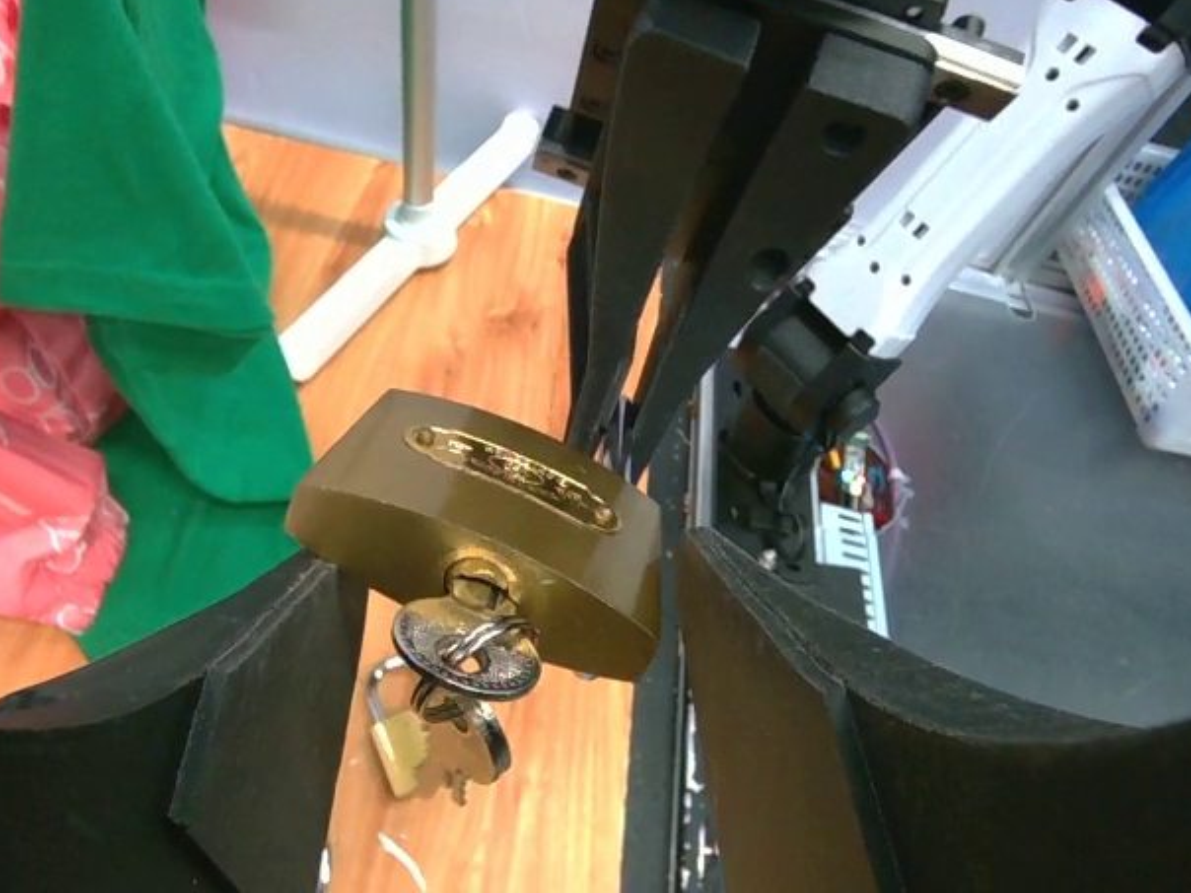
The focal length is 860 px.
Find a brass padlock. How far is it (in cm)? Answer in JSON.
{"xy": [444, 497], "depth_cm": 12.5}
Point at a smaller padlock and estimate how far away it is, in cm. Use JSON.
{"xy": [403, 769], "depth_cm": 43.2}
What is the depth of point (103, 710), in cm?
6.5
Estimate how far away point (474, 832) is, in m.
0.433
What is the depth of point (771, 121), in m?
0.159
